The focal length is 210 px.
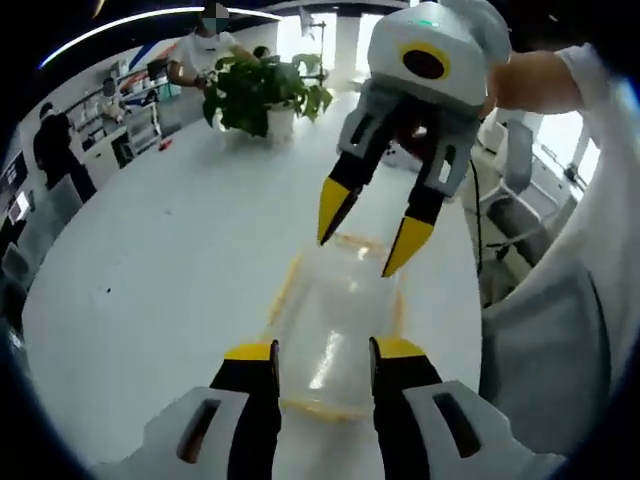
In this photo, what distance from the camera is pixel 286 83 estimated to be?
0.422 meters

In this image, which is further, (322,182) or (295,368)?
(322,182)

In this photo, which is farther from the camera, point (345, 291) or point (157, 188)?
point (157, 188)

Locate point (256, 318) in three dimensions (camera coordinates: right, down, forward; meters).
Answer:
(-0.084, 0.095, 0.237)

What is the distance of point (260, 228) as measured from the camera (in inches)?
13.27

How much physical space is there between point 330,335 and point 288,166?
389mm

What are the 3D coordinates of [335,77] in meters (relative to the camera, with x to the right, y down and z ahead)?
(0.231, -3.808, 3.893)

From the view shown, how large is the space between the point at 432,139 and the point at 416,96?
0.032 m

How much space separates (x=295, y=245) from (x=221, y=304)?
139mm

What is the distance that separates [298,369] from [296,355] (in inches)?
0.66

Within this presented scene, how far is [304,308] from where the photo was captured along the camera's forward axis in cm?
25.0

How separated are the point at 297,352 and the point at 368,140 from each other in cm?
21.9

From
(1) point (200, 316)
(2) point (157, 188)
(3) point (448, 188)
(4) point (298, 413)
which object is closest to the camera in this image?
(3) point (448, 188)

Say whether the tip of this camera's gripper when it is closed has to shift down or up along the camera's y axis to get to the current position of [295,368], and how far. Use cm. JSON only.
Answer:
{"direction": "down", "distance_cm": 8.9}

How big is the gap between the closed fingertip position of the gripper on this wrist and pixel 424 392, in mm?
81

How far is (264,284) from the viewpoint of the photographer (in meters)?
0.270

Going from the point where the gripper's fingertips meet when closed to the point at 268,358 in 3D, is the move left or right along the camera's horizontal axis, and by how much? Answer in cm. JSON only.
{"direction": "left", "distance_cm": 2.3}

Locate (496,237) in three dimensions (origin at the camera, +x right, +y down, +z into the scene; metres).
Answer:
(1.454, -0.025, 1.376)

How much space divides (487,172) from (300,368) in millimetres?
3297

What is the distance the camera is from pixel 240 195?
39.6 cm

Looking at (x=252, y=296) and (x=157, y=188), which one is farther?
(x=157, y=188)

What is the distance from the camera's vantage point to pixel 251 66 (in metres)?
0.393

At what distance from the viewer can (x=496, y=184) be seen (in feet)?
6.744

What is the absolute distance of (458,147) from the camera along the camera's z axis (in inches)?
4.38

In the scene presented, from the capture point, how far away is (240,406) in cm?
4.9

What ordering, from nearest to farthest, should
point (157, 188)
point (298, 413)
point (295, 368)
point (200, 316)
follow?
point (298, 413) < point (295, 368) < point (200, 316) < point (157, 188)

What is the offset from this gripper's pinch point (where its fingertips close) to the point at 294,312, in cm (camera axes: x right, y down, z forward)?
(-3.5, 3.7, 12.2)
